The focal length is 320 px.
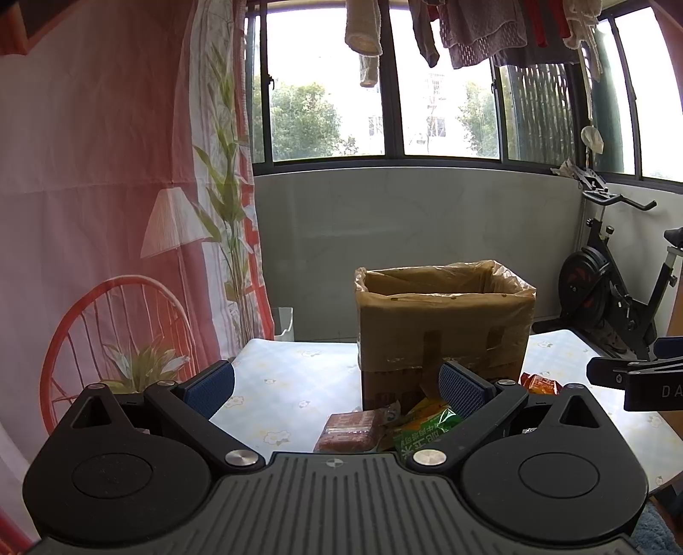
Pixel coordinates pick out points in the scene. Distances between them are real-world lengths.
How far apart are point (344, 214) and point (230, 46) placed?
3.565 ft

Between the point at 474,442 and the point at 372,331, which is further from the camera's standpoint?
the point at 372,331

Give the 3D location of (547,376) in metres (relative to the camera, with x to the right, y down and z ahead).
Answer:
(0.460, 0.192, 0.567)

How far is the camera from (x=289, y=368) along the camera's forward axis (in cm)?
72.0

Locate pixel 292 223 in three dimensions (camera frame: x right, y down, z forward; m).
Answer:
(-0.232, -0.355, 1.708)

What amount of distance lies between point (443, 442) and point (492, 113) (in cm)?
219.7

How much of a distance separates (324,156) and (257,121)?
459mm

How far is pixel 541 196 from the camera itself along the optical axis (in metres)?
1.67

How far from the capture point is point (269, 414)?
55.5 cm

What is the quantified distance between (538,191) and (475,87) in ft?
2.54

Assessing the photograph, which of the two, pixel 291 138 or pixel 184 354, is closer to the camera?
pixel 184 354

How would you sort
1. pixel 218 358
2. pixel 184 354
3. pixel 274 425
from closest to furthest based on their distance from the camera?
pixel 274 425 < pixel 184 354 < pixel 218 358

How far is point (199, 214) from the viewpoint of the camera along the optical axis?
0.67 metres

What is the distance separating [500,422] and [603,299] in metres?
1.93

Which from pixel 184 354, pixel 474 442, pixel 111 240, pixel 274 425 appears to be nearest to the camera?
pixel 474 442

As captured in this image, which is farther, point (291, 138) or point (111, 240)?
point (291, 138)

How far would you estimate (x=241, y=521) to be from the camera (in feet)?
0.14

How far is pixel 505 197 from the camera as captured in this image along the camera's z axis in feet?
5.50

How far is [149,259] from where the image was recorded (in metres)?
0.49

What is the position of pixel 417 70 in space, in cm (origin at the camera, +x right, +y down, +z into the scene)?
(49.7, -132.3, 157.2)

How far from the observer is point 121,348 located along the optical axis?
40.6cm

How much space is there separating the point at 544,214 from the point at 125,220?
214.7 cm

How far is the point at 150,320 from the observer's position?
1.608 ft
